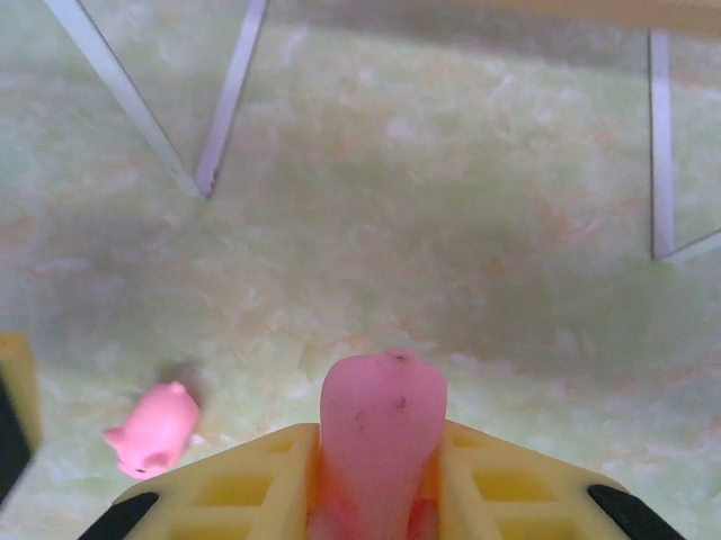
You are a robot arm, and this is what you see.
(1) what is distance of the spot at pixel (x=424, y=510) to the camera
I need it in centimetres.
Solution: About 7.8 centimetres.
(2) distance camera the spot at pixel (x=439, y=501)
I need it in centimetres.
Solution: About 7.2 centimetres.
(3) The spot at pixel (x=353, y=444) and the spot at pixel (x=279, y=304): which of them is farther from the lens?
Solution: The spot at pixel (x=279, y=304).
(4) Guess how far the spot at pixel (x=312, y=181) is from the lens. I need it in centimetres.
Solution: About 27.1 centimetres.
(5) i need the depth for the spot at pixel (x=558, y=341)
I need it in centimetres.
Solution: About 24.6 centimetres.
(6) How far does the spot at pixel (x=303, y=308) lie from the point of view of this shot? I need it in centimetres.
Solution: About 24.8 centimetres.
